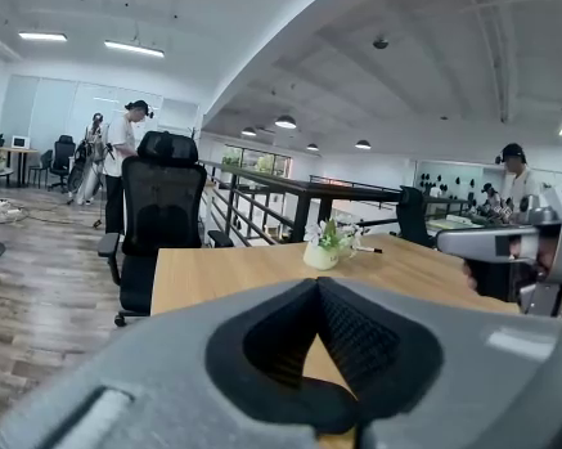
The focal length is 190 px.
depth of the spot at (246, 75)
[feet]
About 6 ft.
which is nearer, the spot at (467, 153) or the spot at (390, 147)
The spot at (467, 153).
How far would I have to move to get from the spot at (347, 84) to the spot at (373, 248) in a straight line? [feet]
About 15 ft.
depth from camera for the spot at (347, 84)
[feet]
About 12 ft.
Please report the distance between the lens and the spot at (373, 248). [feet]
About 3 ft.
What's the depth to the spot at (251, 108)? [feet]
About 19 ft.
